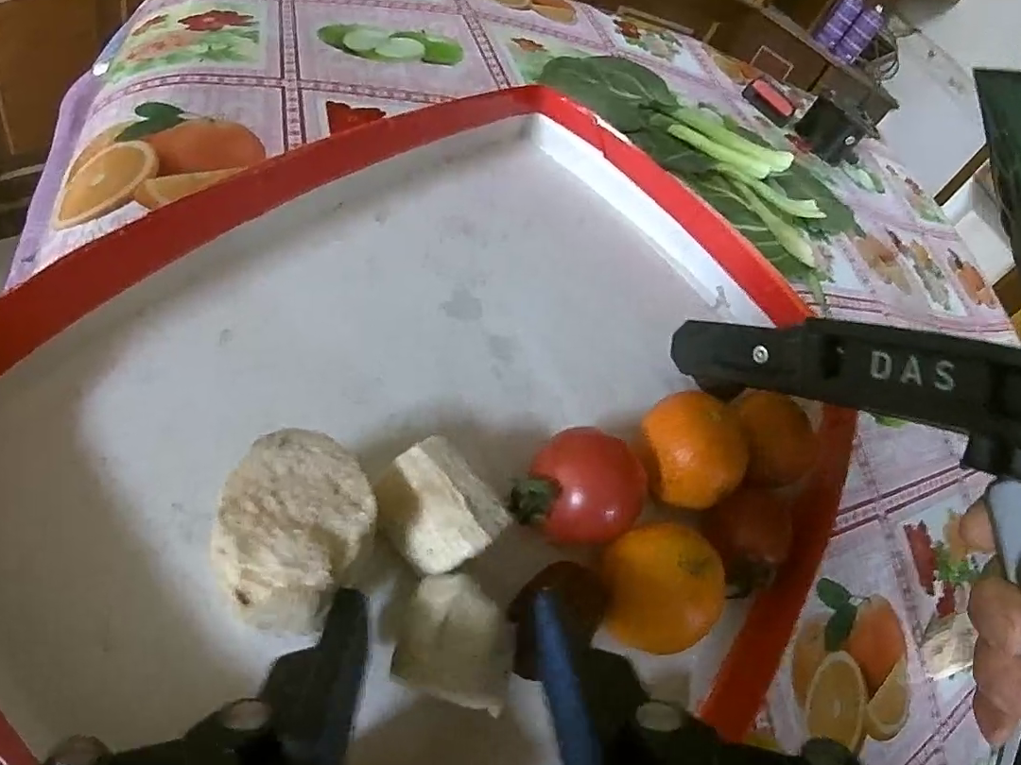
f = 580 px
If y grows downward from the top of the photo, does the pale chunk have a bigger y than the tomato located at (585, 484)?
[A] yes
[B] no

[A]

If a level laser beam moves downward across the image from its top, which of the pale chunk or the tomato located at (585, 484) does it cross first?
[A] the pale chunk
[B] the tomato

[B]

